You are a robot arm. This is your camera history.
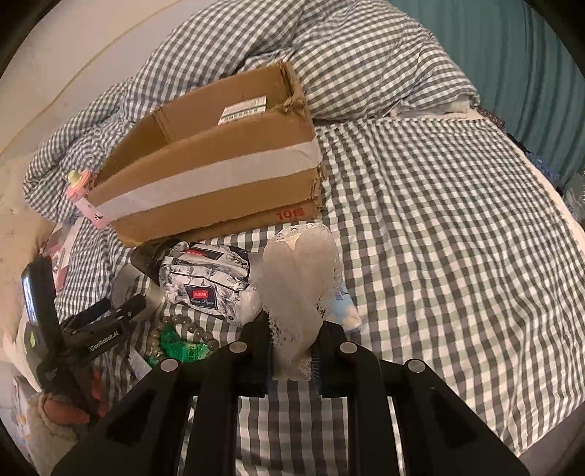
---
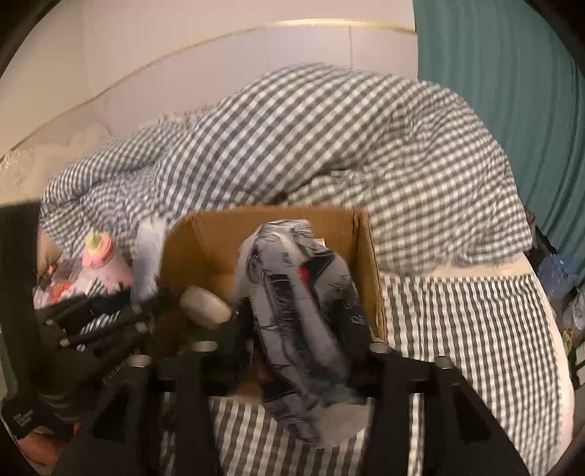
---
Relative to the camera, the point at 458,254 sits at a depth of 34.1 cm.
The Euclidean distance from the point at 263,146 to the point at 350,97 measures 15.2 cm.
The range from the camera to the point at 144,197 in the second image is 38.7 cm.
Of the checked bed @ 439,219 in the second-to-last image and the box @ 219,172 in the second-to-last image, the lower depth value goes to the box.
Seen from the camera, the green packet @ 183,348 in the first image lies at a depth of 20.3 cm.
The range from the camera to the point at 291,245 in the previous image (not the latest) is 8.8 cm.
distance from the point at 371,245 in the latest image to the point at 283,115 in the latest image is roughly 21.4 cm
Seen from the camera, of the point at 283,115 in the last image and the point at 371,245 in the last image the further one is the point at 283,115 in the last image.
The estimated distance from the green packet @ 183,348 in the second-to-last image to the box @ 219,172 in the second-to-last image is 18.4 cm.
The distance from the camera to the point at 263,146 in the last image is 30.3 cm.
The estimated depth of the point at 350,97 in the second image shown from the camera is 27.6 cm.
